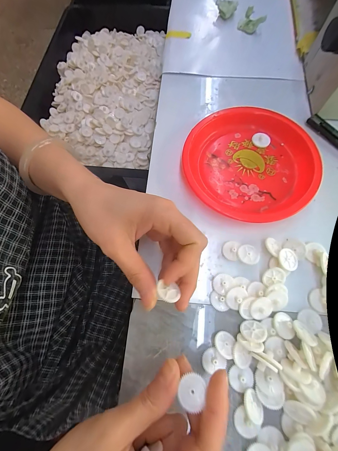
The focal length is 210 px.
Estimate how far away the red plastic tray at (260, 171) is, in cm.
24.7
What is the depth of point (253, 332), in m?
0.19
